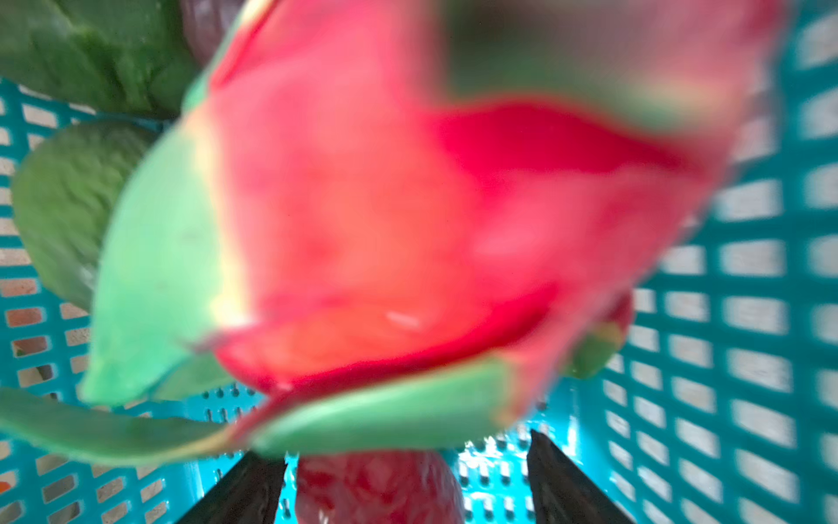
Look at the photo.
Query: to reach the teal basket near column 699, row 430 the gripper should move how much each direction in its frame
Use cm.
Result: 7.3 right; 2.2 up; 1.3 back
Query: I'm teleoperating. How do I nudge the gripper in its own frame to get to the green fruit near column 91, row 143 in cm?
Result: 9.8 left; 8.1 up; 3.4 forward
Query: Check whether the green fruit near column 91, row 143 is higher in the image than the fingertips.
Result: yes
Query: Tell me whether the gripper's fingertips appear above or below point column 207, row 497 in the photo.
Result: above
